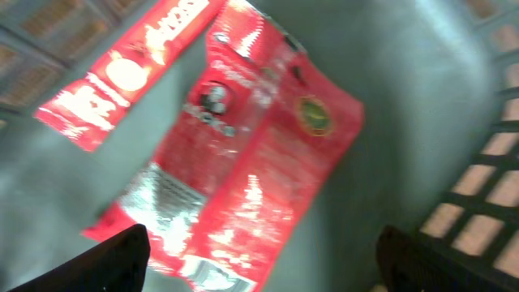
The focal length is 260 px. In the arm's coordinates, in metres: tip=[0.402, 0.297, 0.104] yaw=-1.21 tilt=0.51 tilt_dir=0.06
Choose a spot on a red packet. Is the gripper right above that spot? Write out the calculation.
Red packet: pixel (130, 67)
Spot straight below the gripper: (241, 203)
Error right in the image ≈ -0.065 m
Error up in the image ≈ 0.080 m
Image right, in the arm's axes = (cos(yaw), sin(yaw)) = (cos(-1.21), sin(-1.21)) = (0.353, -0.936)
Image up, in the arm's axes = (-sin(yaw), cos(yaw)) = (0.936, 0.353)
Move = error right × image right + error up × image up = -0.065 × (0.353, -0.936) + 0.080 × (0.936, 0.353) = (0.052, 0.089) m
Goal = tip + move = (0.402, 0.297) + (0.052, 0.089) = (0.454, 0.386) m
Distance to move = √(0.052² + 0.089²) = 0.103 m
Lined up (within 0.02 m)? 0.103 ≥ 0.02, so no
